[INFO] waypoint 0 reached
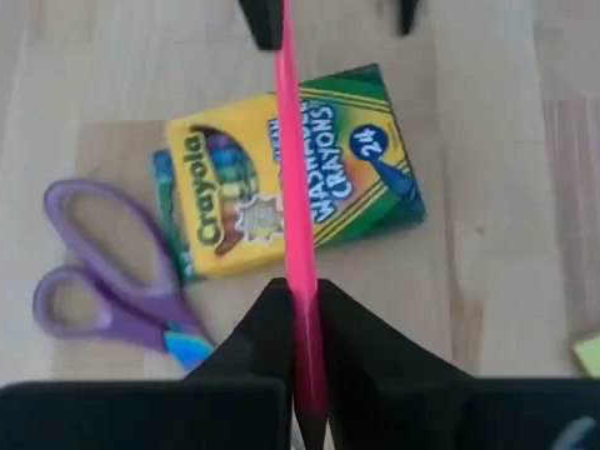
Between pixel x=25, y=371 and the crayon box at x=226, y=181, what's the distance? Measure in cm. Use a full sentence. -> The real-world distance between pixel x=25, y=371 and the crayon box at x=226, y=181 is approximately 13.8 centimeters.
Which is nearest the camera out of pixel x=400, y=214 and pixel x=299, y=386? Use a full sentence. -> The nearer to the camera, of pixel x=400, y=214 and pixel x=299, y=386, is pixel x=299, y=386.
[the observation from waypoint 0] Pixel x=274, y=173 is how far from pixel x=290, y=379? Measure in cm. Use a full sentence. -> Measured point to point, pixel x=290, y=379 and pixel x=274, y=173 are 11.6 centimeters apart.
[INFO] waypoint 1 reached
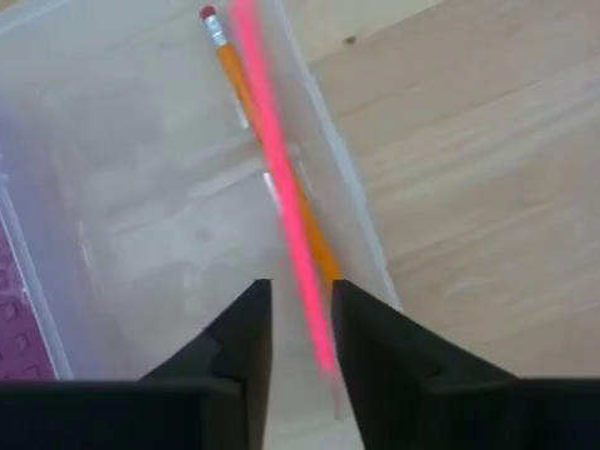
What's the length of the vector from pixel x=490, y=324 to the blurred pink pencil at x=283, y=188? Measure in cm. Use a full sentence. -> The distance separating pixel x=490, y=324 and the blurred pink pencil at x=283, y=188 is roughly 10.6 centimeters.
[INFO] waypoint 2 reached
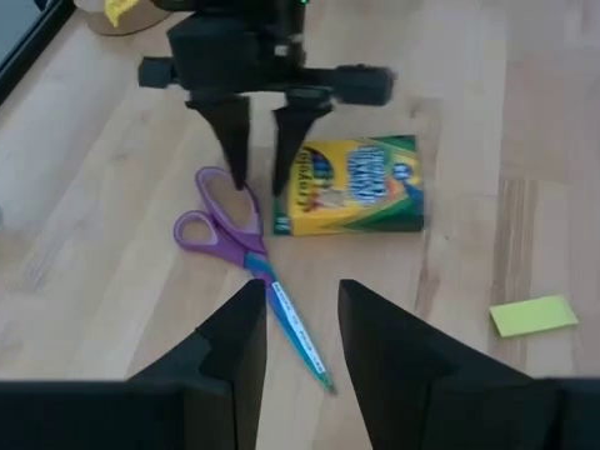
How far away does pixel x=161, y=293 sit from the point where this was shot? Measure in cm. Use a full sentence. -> Relative to the camera, pixel x=161, y=293 sits at a depth of 30.9 centimeters.
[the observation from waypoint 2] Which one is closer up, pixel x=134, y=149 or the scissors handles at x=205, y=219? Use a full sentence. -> Of pixel x=134, y=149 and the scissors handles at x=205, y=219, nearest the camera position is the scissors handles at x=205, y=219.
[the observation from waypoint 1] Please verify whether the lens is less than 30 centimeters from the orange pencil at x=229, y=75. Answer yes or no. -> Yes.
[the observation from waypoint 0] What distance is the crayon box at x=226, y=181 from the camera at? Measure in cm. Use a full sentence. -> The crayon box at x=226, y=181 is at a depth of 17.2 centimeters.
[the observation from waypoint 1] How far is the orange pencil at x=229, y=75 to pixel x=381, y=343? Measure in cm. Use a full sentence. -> The 3D distance between the orange pencil at x=229, y=75 and pixel x=381, y=343 comes to 14.8 centimeters.
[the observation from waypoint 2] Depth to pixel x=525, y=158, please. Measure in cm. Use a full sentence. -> Seen from the camera, pixel x=525, y=158 lies at a depth of 33.4 centimeters.
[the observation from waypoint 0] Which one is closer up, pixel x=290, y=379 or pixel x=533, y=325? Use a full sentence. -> Of pixel x=290, y=379 and pixel x=533, y=325, the lower depth value goes to pixel x=290, y=379.
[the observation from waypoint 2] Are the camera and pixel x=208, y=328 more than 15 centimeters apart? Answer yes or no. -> No.
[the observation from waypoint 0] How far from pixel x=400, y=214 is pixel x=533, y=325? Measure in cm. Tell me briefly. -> Pixel x=533, y=325 and pixel x=400, y=214 are 7.6 centimeters apart.
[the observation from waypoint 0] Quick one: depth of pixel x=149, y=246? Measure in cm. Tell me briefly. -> The range from the camera to pixel x=149, y=246 is 19.5 centimeters.
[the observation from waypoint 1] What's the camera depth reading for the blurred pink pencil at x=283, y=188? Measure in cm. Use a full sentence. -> Relative to the camera, the blurred pink pencil at x=283, y=188 sits at a depth of 18.1 centimeters.
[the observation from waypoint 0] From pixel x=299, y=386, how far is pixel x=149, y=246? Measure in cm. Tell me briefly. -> The Euclidean distance from pixel x=299, y=386 to pixel x=149, y=246 measures 13.9 centimeters.
